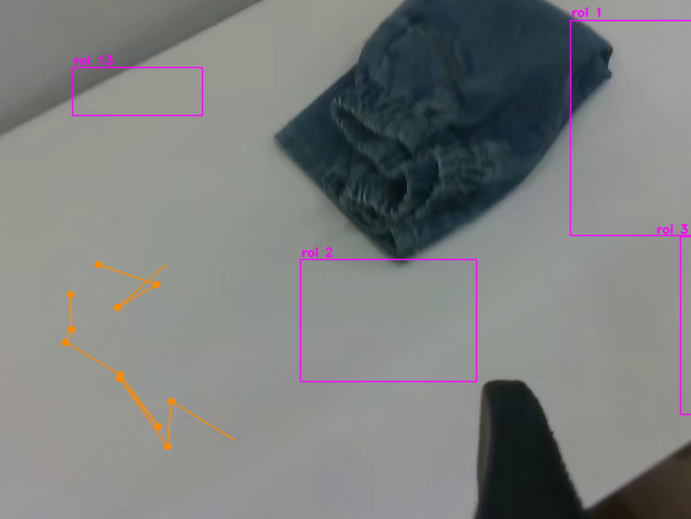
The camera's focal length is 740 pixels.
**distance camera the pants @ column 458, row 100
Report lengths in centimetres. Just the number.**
61.9

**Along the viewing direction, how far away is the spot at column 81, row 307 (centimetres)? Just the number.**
61.0

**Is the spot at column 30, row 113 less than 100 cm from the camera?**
Yes.

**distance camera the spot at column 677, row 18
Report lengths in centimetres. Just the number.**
69.2

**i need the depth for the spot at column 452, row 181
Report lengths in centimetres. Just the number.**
59.6

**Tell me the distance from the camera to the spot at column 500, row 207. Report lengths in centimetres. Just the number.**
60.6

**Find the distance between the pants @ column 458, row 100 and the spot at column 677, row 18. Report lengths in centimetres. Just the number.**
24.5

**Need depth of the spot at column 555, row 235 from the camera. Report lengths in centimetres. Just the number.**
58.6

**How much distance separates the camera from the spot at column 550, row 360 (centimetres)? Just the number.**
53.3

